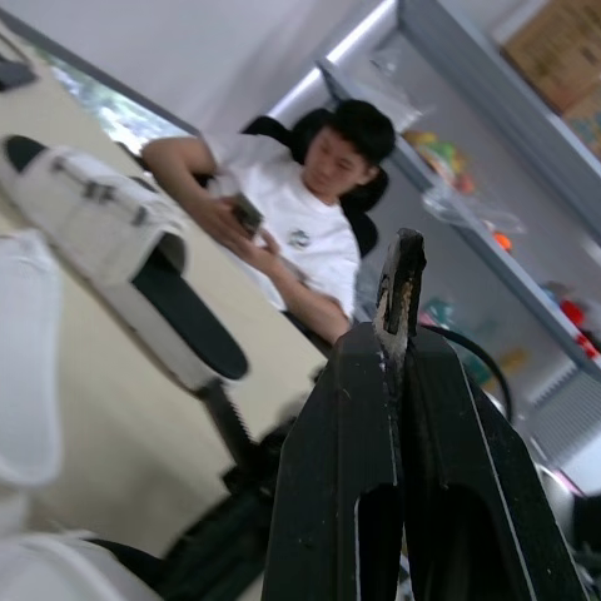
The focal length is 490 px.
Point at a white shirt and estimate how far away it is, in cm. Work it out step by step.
Position in the image: (257, 168)
Edges: (213, 136), (355, 274)
Apparent size = √((355 - 213)² + (274 - 136)²) = 198 px
Physical size ≈ 49.5 cm
Depth = focal length × physical size / apparent size = 490 × 49.5 / 198 = 122.5 cm
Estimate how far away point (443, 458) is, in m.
0.06
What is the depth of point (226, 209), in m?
1.00
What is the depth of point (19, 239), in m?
0.19
